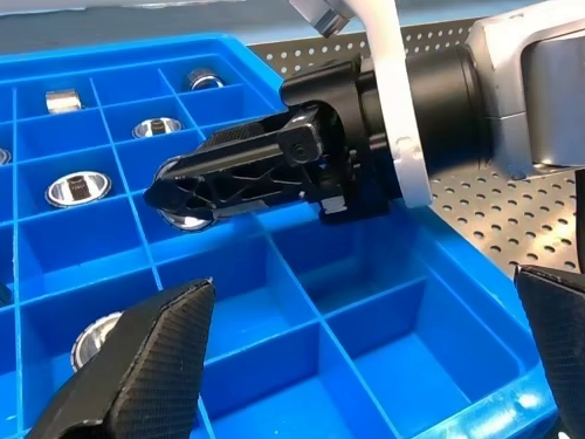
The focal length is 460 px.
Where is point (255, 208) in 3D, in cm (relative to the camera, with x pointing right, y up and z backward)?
(-1.5, 0.4, -19.1)

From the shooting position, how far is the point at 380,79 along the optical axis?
0.156 metres

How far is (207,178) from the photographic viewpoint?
0.605 ft

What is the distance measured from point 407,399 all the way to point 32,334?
0.158 m

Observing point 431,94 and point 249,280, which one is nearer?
point 431,94

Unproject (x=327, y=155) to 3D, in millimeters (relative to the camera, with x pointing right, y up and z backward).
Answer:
(13, 23, -169)

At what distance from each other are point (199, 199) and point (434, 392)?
0.439ft

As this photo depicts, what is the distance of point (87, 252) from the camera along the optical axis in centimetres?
23.7

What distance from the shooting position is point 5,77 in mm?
297

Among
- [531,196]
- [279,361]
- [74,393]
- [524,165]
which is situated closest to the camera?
[74,393]

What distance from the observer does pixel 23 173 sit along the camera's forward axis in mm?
240

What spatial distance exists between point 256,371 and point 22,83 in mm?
240

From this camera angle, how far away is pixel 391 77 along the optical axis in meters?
0.155

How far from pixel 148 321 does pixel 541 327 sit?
0.078 m

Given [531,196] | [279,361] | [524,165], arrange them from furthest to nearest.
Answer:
[531,196]
[279,361]
[524,165]

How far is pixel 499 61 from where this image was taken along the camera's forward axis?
0.141m

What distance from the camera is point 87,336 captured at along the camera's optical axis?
190mm

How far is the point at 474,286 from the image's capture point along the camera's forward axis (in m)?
0.176

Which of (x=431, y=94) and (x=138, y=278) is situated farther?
(x=138, y=278)

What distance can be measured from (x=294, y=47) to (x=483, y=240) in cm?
31.7

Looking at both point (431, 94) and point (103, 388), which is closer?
point (103, 388)

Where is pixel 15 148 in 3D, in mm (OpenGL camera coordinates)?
(-143, 37, -247)

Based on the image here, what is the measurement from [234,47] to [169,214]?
182mm
